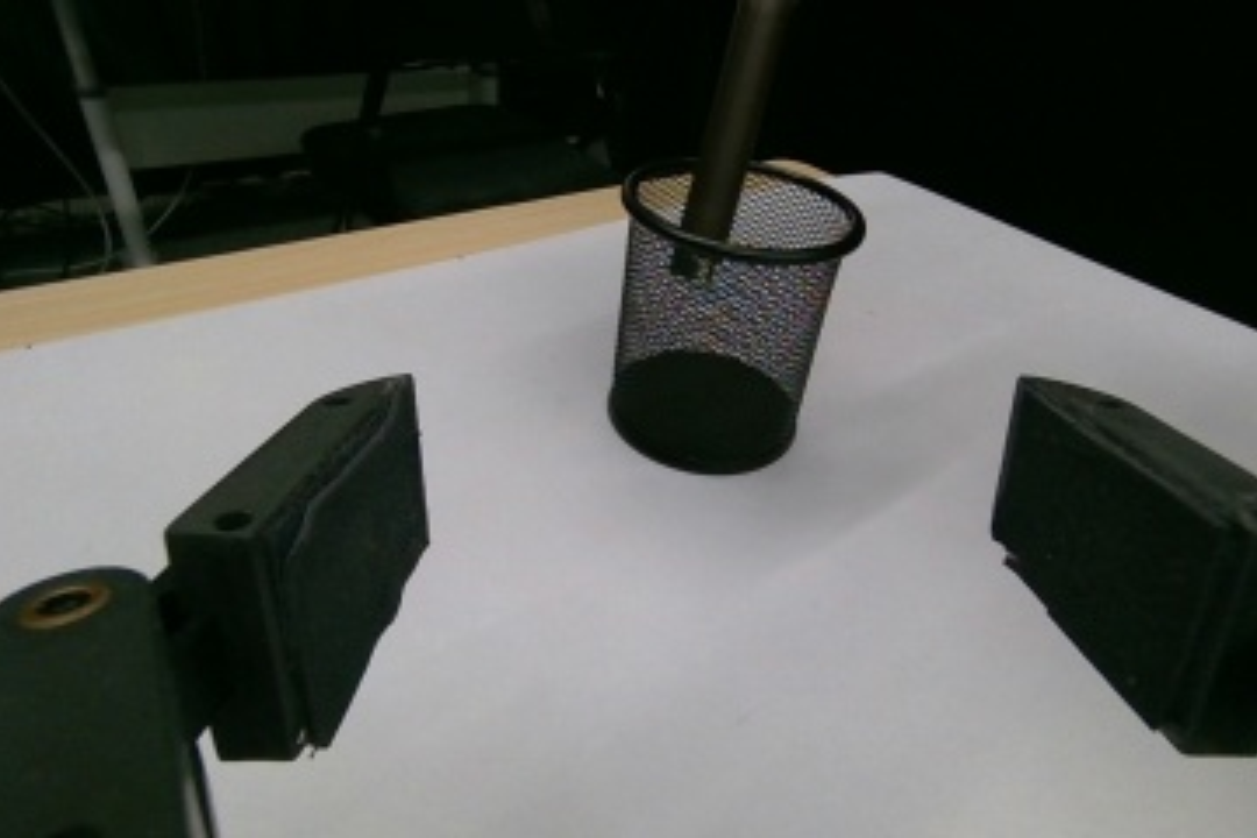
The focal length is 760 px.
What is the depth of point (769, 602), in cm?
25.3
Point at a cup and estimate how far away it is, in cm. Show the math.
Position in the image: (721, 298)
Opposite edges: (621, 311), (820, 325)
Apparent size = sqrt((820 - 621)^2 + (325 - 311)^2) = 199 px
Actual size: about 7.3 cm
Depth = focal length * actual size / apparent size = 760 * 7.3 / 199 = 27.9 cm
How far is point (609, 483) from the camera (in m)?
0.290
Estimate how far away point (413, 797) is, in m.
0.187
